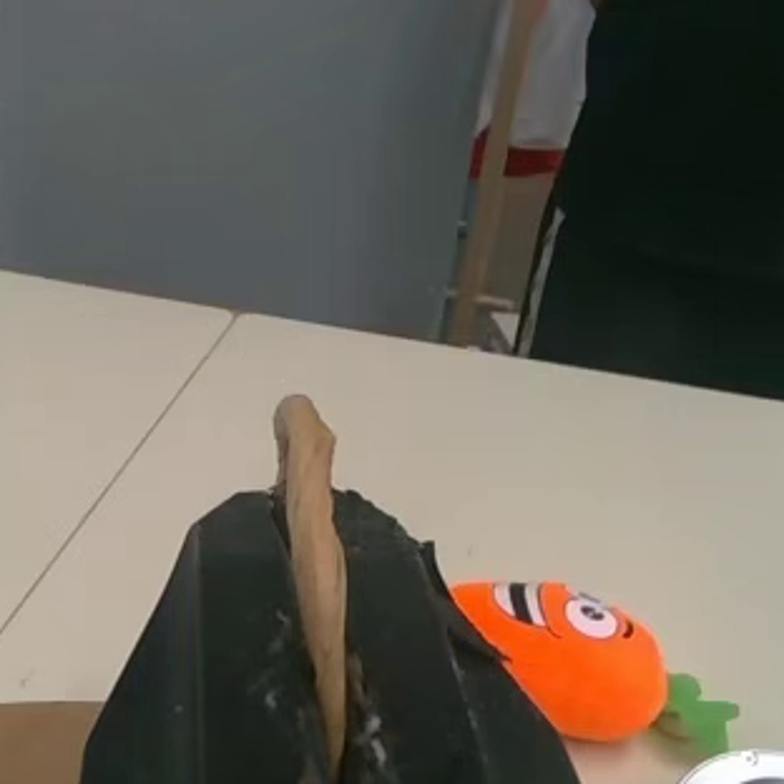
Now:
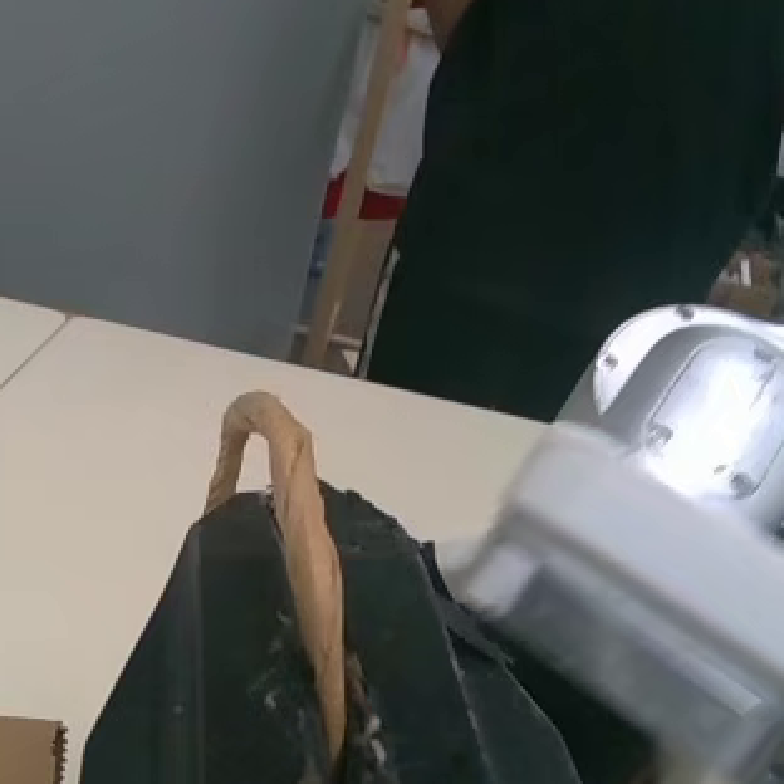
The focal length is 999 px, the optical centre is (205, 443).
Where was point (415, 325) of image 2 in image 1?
[575, 287]
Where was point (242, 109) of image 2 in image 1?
[386, 86]
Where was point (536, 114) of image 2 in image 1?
[697, 62]
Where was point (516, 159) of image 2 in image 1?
[677, 111]
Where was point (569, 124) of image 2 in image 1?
[733, 69]
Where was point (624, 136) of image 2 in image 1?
out of view
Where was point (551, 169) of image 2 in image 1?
[716, 119]
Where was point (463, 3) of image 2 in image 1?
out of view
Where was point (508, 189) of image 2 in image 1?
[670, 143]
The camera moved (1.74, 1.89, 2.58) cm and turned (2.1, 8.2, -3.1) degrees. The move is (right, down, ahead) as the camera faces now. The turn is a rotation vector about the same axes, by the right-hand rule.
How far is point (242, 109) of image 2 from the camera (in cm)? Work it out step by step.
Same point in image 1: (386, 86)
Lens distortion: small
With the camera's turn undone = (386, 86) rotated by (-2.1, -8.2, 3.1) degrees = (257, 138)
Disparity in y = 138 - 109 = 29 px
Pixels from centre = 138 - 443 = -305 px
Depth = (focal length * move down - pixels from centre * move ahead) / disparity = (999 * 1.89 - (-305) * 2.58) / 29 = (1888.11 - (-786.9)) / 29 = 2675.01 / 29 = 92.2 cm
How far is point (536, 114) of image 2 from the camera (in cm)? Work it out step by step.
Same point in image 1: (697, 62)
Lens distortion: small
With the camera's turn undone = (697, 62) rotated by (-2.1, -8.2, 3.1) degrees = (542, 145)
Disparity in y = 145 - 114 = 31 px
Pixels from centre = 145 - 443 = -298 px
Depth = (focal length * move down - pixels from centre * move ahead) / disparity = (999 * 1.89 - (-298) * 2.58) / 31 = (1888.11 - (-768.84)) / 31 = 2656.95 / 31 = 85.7 cm
